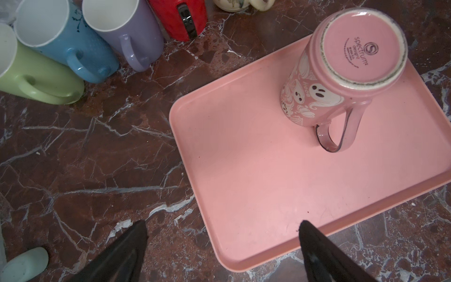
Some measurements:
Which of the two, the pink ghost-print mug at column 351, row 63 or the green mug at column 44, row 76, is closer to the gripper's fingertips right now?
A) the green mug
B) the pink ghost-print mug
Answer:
B
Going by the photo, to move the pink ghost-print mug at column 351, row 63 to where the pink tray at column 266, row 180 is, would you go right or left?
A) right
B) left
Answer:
B
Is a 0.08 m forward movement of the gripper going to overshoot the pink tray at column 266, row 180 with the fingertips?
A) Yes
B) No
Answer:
B
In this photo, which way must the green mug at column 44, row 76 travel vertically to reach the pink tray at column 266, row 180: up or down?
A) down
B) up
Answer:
A
